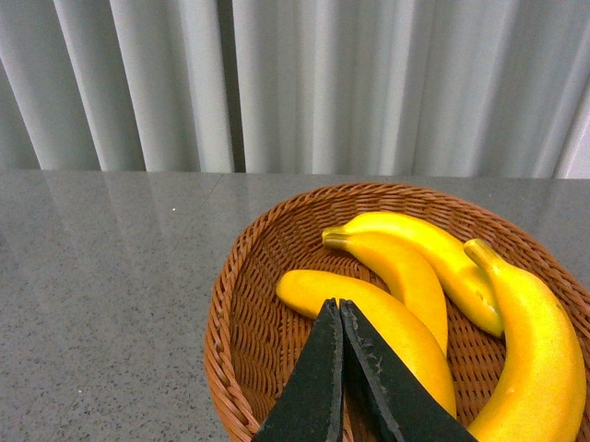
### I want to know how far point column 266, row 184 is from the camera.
around 58.5 centimetres

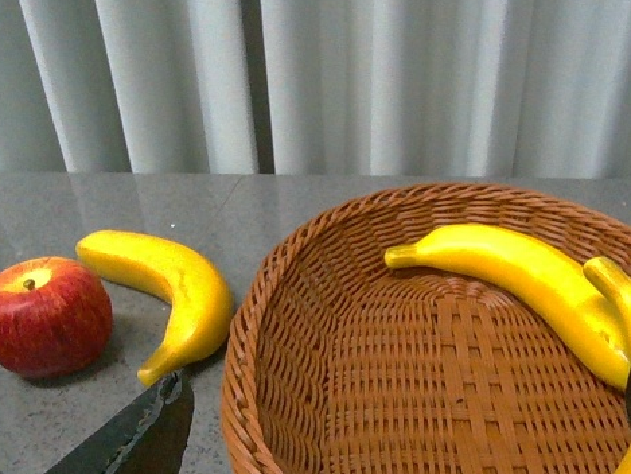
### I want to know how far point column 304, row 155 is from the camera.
around 64.8 centimetres

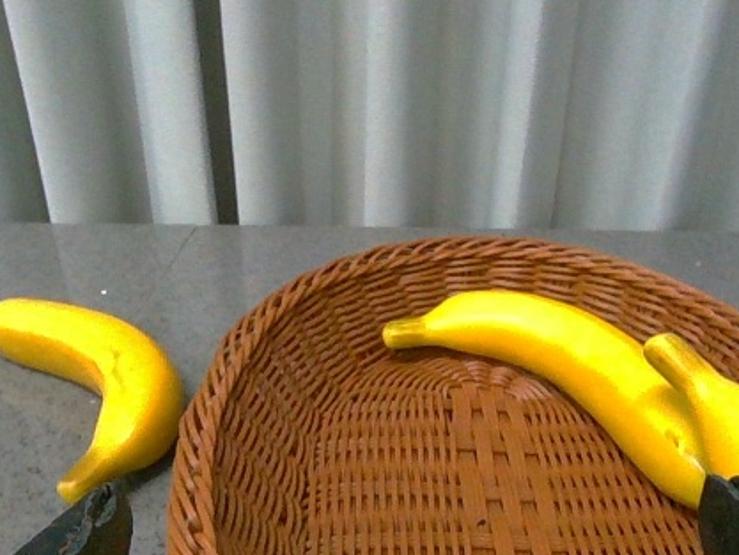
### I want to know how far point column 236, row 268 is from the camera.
around 55.5 centimetres

